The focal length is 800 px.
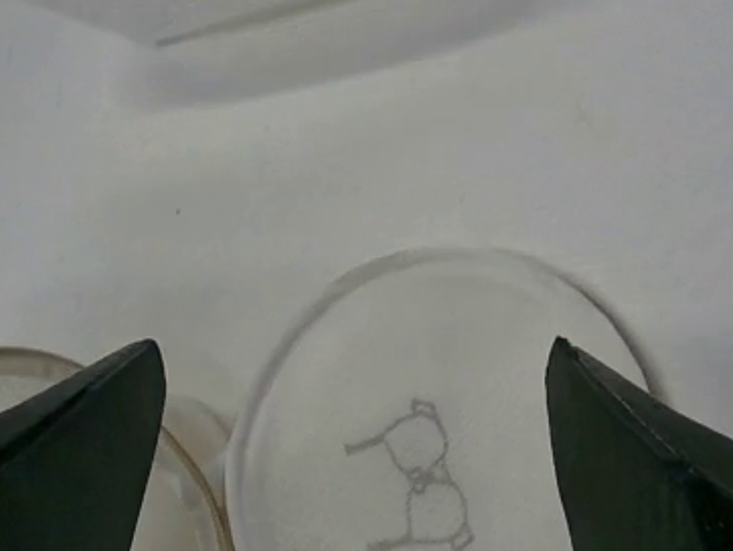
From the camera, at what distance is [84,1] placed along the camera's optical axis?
0.400 metres

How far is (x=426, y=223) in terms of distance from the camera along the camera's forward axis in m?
0.334

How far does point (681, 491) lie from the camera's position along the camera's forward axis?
83mm

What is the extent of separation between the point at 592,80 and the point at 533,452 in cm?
14.9

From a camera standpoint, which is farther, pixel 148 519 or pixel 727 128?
pixel 148 519

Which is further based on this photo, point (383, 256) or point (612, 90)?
point (383, 256)

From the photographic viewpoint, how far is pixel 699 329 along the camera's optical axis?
0.263 meters

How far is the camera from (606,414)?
0.112 meters

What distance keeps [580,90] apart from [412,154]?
0.076 metres

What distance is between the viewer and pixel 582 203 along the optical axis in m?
0.301

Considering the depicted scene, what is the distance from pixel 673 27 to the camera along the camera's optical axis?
306mm

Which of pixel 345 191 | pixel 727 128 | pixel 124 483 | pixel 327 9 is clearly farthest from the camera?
pixel 327 9

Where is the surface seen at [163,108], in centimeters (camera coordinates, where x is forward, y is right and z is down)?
(45.3, -11.6, -9.5)

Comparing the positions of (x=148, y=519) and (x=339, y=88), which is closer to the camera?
(x=148, y=519)

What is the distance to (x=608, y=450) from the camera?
4.34 inches

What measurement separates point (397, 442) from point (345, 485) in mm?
27

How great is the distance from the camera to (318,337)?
34.0 cm

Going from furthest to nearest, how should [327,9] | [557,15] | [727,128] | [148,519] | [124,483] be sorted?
[327,9] > [557,15] > [148,519] > [727,128] > [124,483]

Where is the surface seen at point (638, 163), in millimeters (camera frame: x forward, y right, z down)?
(294, 102, -42)

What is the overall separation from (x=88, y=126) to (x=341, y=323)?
24.2 cm

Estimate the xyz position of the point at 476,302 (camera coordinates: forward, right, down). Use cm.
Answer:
(30.8, 4.3, 1.0)

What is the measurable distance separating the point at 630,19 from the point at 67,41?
0.376m

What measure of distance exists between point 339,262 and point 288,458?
8.6 centimetres
